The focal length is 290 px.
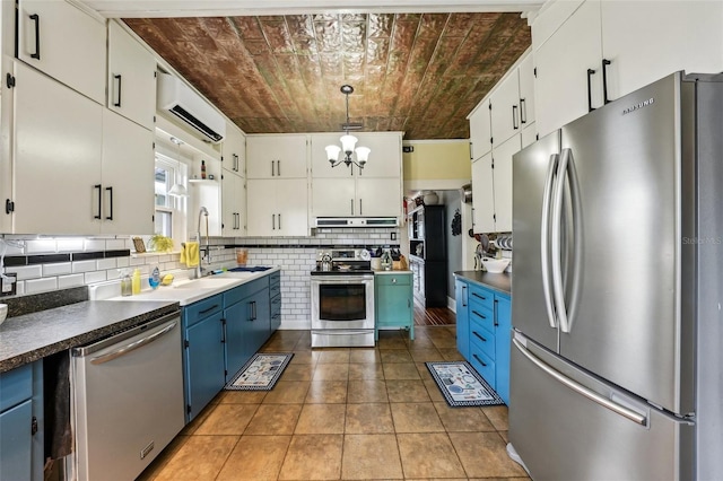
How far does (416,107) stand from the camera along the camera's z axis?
3.20 m

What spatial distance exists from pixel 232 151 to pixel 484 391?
12.0ft

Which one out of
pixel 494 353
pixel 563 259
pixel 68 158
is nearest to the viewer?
pixel 563 259

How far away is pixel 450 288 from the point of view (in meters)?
5.38

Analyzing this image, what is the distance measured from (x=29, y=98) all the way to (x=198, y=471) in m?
2.04

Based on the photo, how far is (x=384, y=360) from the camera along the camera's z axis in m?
3.09

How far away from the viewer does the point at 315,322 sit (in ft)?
11.4

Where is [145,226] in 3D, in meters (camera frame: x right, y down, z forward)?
(-1.48, -0.10, 1.99)

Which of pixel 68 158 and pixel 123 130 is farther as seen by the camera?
pixel 123 130

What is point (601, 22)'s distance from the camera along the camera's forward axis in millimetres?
1388

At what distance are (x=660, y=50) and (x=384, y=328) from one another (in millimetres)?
3268

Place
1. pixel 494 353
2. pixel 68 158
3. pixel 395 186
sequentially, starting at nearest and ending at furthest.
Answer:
pixel 68 158
pixel 494 353
pixel 395 186

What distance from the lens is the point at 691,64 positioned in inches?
40.1

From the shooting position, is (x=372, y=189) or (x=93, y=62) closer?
(x=93, y=62)

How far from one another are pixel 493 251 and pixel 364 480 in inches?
109

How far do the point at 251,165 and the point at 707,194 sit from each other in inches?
161

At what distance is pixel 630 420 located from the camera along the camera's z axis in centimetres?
95

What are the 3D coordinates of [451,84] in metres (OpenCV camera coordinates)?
(0.84, -1.47, 2.71)

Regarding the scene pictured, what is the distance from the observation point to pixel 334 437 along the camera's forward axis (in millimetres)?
1896

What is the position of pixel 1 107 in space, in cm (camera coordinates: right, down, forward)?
(-149, -55, 120)

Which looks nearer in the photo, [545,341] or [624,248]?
[624,248]

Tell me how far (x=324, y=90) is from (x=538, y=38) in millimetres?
1773

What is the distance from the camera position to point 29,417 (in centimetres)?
106
